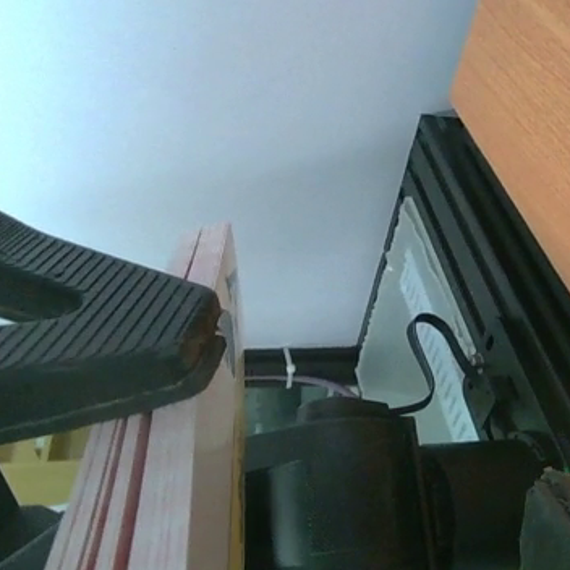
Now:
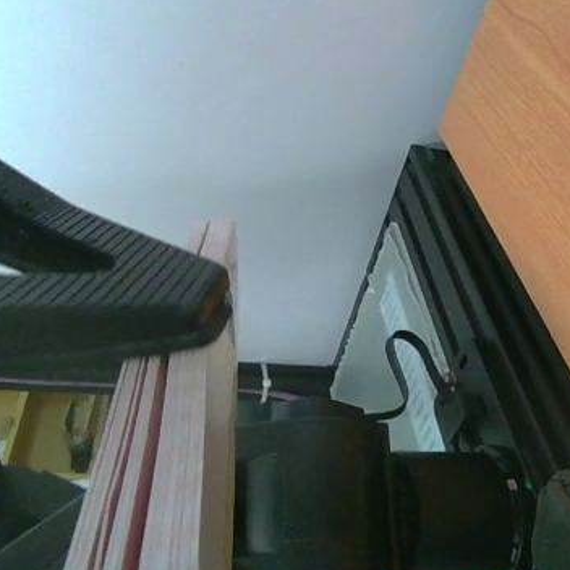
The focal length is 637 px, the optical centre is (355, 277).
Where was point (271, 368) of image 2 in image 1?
[294, 353]
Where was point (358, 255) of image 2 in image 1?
[373, 233]
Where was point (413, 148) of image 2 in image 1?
[423, 117]
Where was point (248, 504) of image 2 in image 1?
[274, 515]
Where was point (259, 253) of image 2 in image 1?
[273, 238]
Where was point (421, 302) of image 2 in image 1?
[442, 279]
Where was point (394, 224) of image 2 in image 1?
[409, 198]
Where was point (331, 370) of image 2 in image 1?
[355, 350]
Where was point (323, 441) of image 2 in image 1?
[347, 444]
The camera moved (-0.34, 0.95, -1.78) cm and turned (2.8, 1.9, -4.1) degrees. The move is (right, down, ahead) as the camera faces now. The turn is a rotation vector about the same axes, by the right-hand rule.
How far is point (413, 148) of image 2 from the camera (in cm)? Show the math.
Same point in image 1: (423, 117)
Lens distortion: small
Corrected for the turn = (423, 117) rotated by (-2.8, -1.9, 4.1) degrees = (411, 155)
Parallax in y = 155 - 148 = 7 px, too small to triangulate
Depth ≈ 52.4 cm
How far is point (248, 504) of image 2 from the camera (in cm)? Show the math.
Same point in image 1: (274, 515)
Lens distortion: small
Corrected for the turn = (274, 515) rotated by (-2.8, -1.9, 4.1) degrees = (232, 545)
Parallax in y = 545 - 504 = 41 px
Pixels from centre = 545 - 277 = 268 px
Depth = (focal length * move down - pixels from centre * move ahead) / parallax = (637 * 0.95 - 268 * (-1.78)) / 41 = (605.15 - (-477.04)) / 41 = 1082.19 / 41 = 26.4 cm
